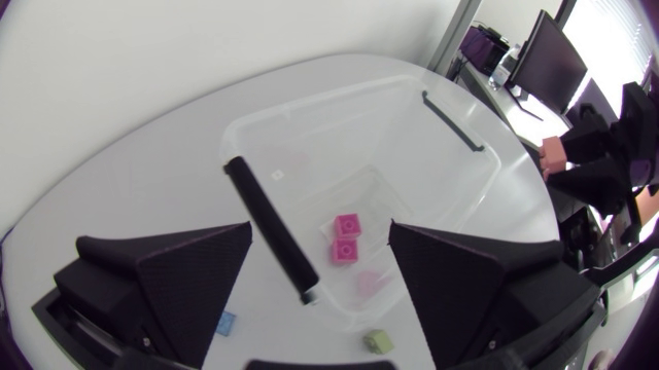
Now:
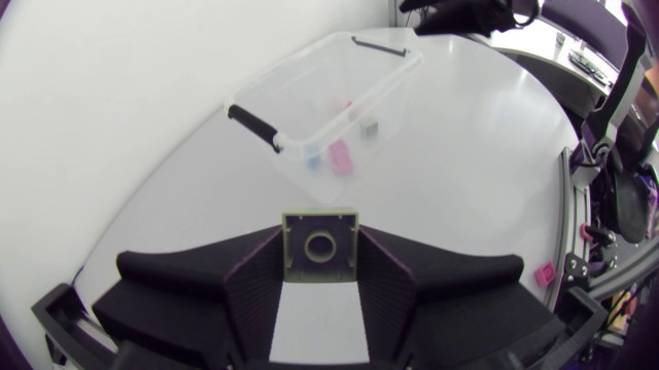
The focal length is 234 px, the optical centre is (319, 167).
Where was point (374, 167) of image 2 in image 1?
[381, 260]
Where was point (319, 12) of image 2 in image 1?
[366, 22]
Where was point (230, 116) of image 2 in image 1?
[225, 172]
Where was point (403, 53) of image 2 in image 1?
[477, 149]
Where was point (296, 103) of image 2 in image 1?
[320, 152]
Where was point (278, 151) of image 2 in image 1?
[307, 301]
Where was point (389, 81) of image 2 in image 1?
[473, 210]
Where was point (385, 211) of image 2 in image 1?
[379, 320]
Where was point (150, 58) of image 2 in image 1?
out of view
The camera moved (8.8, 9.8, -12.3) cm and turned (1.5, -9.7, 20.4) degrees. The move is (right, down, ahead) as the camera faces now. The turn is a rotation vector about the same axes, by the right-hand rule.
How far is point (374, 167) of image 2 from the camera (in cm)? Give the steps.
Match in image 1: (381, 260)
Lens distortion: too large to triangulate
Estimated depth ≈ 41.5 cm
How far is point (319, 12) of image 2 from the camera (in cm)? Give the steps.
Match in image 1: (366, 22)
Lens distortion: too large to triangulate
Estimated depth ≈ 77.8 cm
